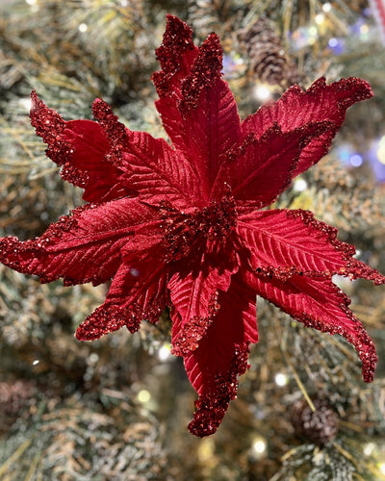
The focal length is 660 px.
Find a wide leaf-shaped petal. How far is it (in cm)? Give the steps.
Pixel: (221, 356)
Edge pixels: (198, 435), (243, 285)
Span in pixels = √((243 − 198)² + (435 − 285)²) = 157 px
Actual span ≈ 10.2 cm
Distance = focal length × actual span ÷ span in pixels = 660 × 10.2 ÷ 157 = 42.9 cm
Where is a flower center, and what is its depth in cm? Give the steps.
Pixel: (197, 228)
Edge pixels: (165, 242), (236, 211)
Span in pixels = √((236 − 165)² + (242 − 211)²) = 77 px
Actual span ≈ 5.0 cm
Distance = focal length × actual span ÷ span in pixels = 660 × 5.0 ÷ 77 = 42.9 cm
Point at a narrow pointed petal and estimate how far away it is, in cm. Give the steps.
Pixel: (197, 103)
Edge pixels: (178, 20), (217, 197)
Span in pixels = √((217 − 178)² + (197 − 20)²) = 181 px
Actual span ≈ 11.7 cm
Distance = focal length × actual span ÷ span in pixels = 660 × 11.7 ÷ 181 = 42.7 cm
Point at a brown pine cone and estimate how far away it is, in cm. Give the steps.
Pixel: (315, 421)
Edge pixels: (292, 408), (336, 433)
Span in pixels = √((336 − 292)² + (433 − 408)²) = 51 px
Actual span ≈ 4.3 cm
Distance = focal length × actual span ÷ span in pixels = 660 × 4.3 ÷ 51 = 55.6 cm
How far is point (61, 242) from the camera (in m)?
0.425
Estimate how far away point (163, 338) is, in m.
0.517
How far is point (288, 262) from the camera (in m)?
0.426
